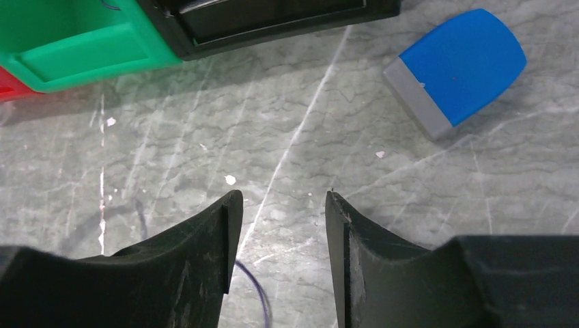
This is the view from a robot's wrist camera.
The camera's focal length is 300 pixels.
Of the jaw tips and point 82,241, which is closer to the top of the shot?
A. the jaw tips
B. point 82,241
A.
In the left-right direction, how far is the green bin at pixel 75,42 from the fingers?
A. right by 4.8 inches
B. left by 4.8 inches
B.
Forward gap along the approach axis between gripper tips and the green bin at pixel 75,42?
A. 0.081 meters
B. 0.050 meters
A.
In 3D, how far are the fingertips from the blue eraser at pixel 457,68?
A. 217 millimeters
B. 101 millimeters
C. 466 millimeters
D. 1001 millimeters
B.
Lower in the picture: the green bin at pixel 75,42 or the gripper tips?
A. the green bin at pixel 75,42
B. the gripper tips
B.
